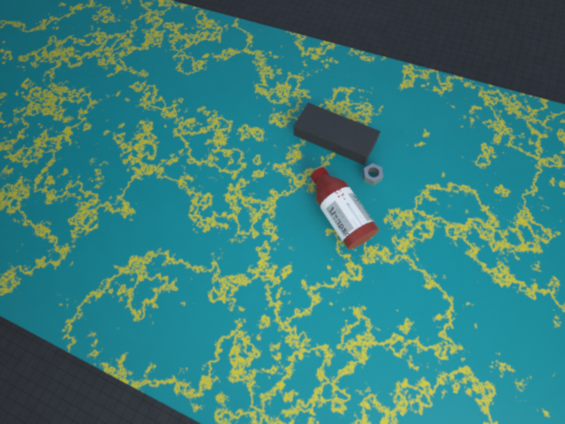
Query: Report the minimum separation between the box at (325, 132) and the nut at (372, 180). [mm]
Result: 10
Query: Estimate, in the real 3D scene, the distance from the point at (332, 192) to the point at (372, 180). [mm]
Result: 96
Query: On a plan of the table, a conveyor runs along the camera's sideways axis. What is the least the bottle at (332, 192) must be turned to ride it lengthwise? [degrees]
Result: 61
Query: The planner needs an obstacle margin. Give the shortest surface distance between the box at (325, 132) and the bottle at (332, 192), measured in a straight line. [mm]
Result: 54
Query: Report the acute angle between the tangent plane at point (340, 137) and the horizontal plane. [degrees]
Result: 0
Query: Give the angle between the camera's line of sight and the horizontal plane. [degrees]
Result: 68
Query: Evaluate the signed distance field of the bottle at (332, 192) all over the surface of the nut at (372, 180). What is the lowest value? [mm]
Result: 43
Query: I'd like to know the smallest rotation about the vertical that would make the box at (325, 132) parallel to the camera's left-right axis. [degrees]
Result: 29
